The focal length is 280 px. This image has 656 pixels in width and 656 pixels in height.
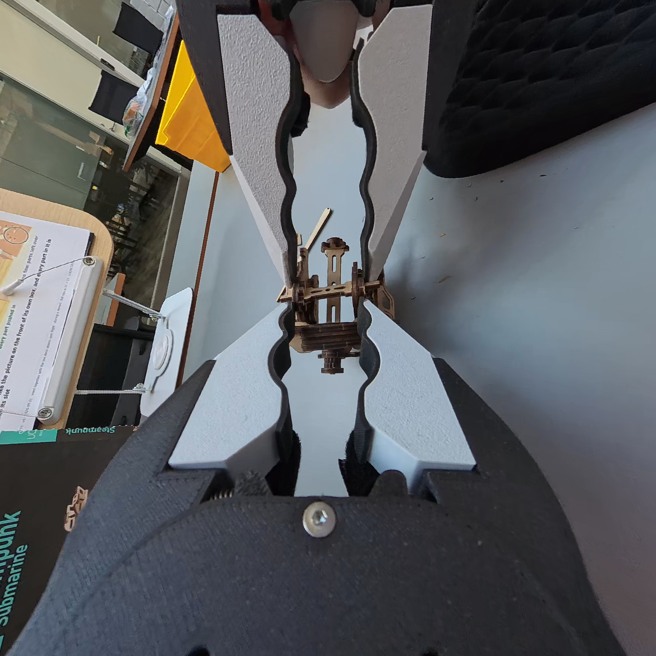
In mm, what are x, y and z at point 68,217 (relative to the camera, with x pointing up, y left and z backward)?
(149, 349, -370)

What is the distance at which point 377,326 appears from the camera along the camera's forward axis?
0.364 feet

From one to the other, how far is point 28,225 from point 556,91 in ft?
1.756

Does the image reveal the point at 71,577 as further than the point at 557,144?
No

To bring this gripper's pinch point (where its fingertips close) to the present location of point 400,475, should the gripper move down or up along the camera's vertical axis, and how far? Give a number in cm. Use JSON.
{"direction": "down", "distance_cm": 4.7}

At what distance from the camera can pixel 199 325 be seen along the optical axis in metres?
0.420

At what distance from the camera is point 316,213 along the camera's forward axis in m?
0.277

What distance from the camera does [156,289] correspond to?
12.424 feet

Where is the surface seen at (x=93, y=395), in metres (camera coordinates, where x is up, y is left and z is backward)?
(-0.272, 0.942, -1.105)

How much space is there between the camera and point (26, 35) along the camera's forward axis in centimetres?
318.9

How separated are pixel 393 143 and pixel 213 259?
0.392 metres

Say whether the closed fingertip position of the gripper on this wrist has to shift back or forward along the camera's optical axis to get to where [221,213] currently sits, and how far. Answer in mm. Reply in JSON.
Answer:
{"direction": "forward", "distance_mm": 305}

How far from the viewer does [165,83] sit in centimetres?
185.0

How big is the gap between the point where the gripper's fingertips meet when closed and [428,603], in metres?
0.126

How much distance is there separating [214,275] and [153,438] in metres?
0.390

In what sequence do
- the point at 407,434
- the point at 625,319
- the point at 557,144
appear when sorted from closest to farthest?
the point at 407,434 < the point at 625,319 < the point at 557,144

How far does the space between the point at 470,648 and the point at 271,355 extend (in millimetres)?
78

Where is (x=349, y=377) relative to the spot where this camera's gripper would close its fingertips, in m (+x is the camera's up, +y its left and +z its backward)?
(-0.051, -0.017, -0.051)

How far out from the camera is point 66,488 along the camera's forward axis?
26.5 centimetres

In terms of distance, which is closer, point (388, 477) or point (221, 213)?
point (388, 477)

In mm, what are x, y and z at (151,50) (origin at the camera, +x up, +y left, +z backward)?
(2646, 1679, -2623)

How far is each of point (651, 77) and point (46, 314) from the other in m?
0.538

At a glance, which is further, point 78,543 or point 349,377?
point 349,377

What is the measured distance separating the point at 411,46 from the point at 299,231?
0.672ft

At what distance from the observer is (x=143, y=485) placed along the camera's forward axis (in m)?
0.059

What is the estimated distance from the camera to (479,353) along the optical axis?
0.147 m

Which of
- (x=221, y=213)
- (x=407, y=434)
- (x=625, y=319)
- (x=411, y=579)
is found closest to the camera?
(x=411, y=579)
